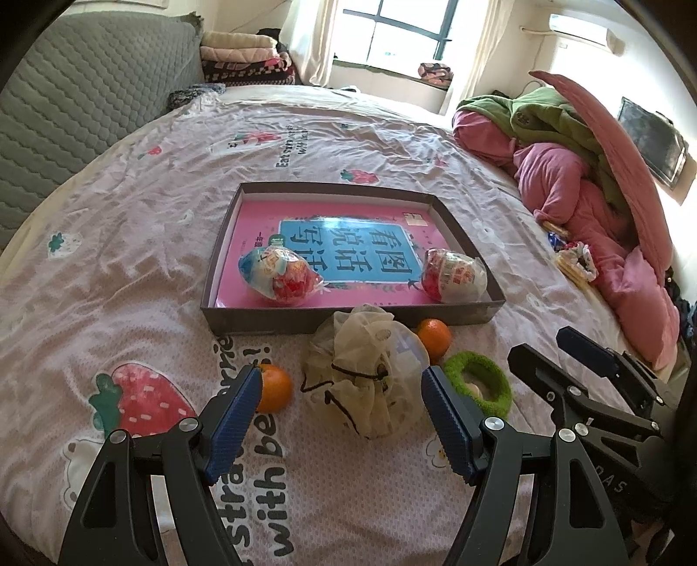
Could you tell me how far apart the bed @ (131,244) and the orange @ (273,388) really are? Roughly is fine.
Estimated: 27 cm.

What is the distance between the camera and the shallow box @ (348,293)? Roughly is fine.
I'd say 27 cm.

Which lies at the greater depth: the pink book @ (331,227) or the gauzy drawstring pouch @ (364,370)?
the pink book

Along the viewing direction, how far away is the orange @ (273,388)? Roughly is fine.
The camera is 18 cm from the orange @ (273,388).

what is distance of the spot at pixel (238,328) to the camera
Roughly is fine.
Depth: 22 cm.

